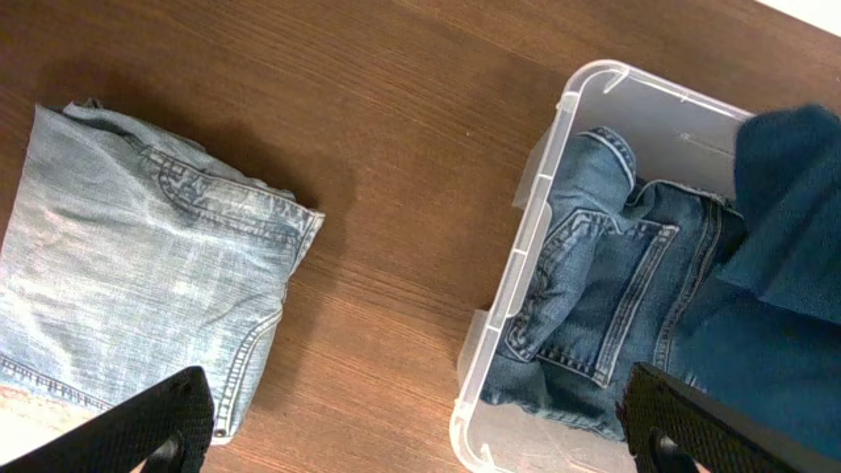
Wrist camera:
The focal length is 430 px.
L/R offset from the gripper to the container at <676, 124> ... Right: 18 cm
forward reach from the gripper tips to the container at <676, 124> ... 23 cm
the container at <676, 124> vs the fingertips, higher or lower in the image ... Higher
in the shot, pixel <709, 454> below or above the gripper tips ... Below
